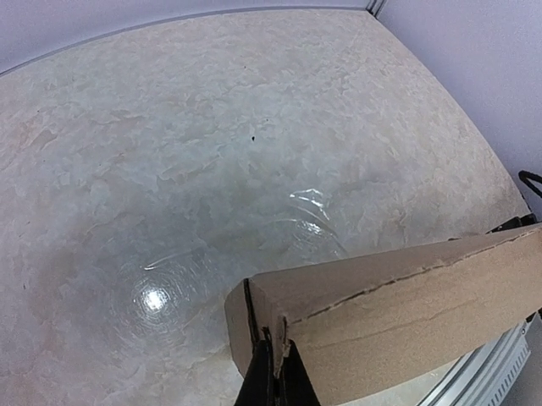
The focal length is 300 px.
Depth estimate for the spot at (209, 35), please.
=> 45.6cm
how far away is the spot at (273, 125) from the spot at (310, 56)
=> 19.7cm
Distance from camera to the spot at (46, 273): does it exceed 50cm? Return a boolean.
=> false
Is the spot at (310, 56) nearer than 80cm to the camera or not? Return a boolean.
=> true
From the camera's viewpoint, is the spot at (254, 202) closer in than the spot at (131, 329)? Return a boolean.
=> false
Distance of the spot at (383, 93) from camera < 100cm? Return a boolean.
=> true
distance the spot at (209, 35) and the spot at (131, 329)
=> 46.2cm
